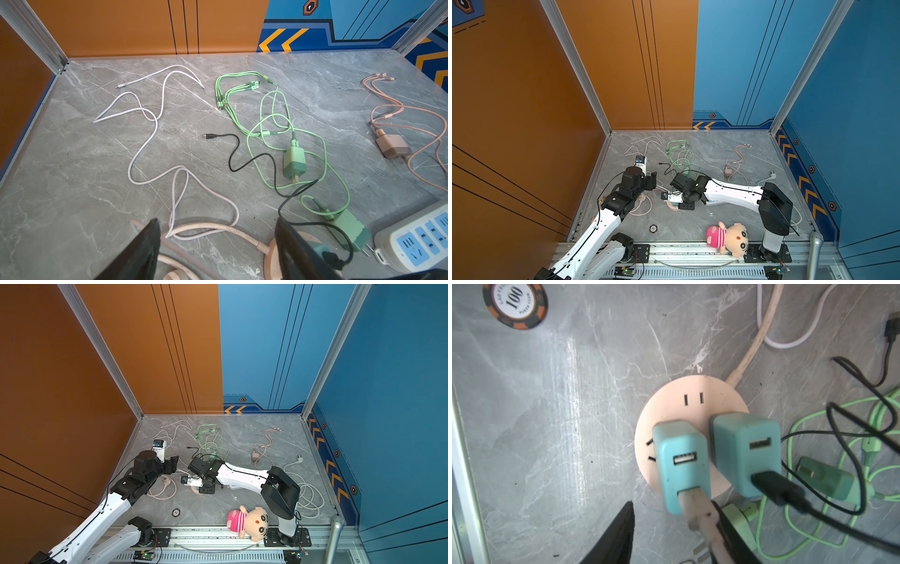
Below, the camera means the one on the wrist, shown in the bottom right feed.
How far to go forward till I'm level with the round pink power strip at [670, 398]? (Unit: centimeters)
4.8 cm

